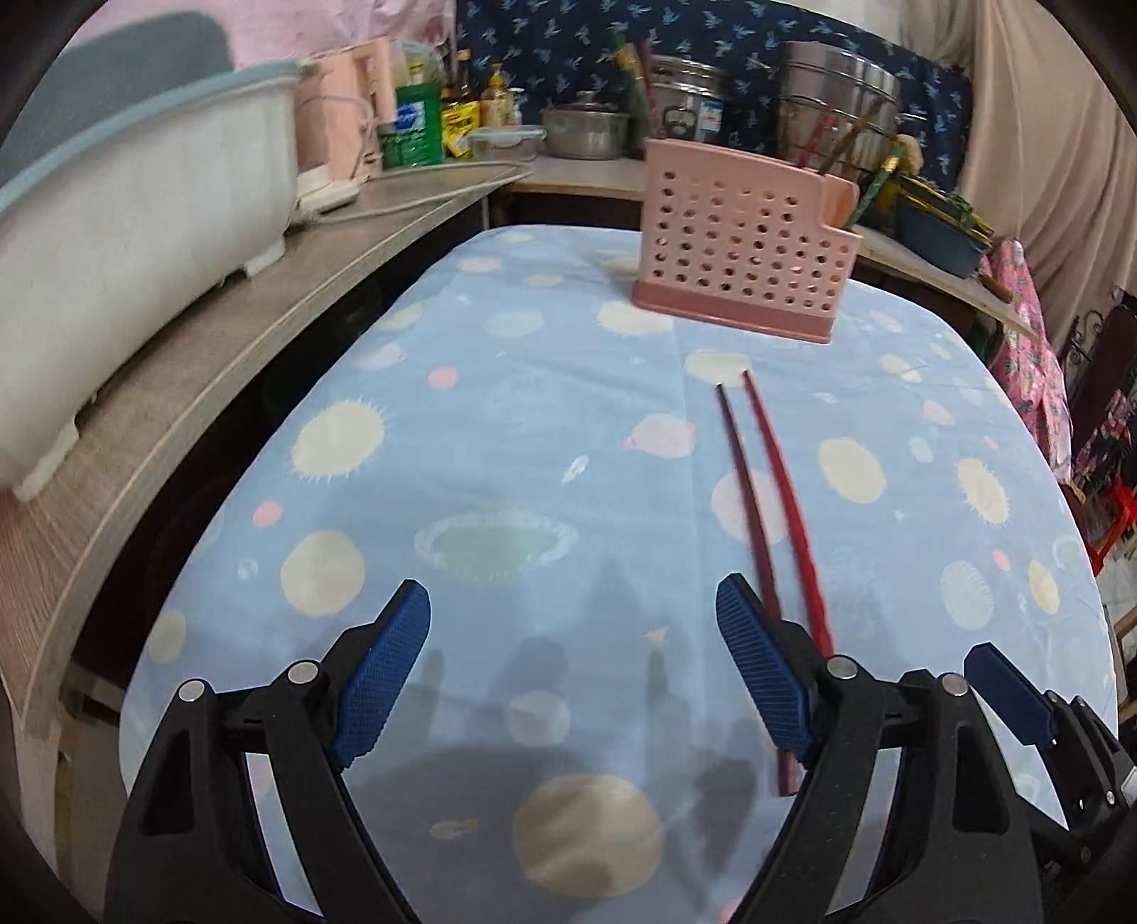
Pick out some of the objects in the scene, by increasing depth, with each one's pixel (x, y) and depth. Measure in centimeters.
- red chopstick: [789, 775], 12.1 cm
- red chopstick: [821, 633], 16.0 cm
- pink plastic basket: [747, 241], 28.6 cm
- green bottle: [414, 138], 55.1 cm
- clear plastic container: [518, 143], 65.6 cm
- stainless steel pot: [586, 129], 68.1 cm
- yellow sauce bottle: [460, 116], 72.5 cm
- yellow sauce bottle: [497, 101], 76.5 cm

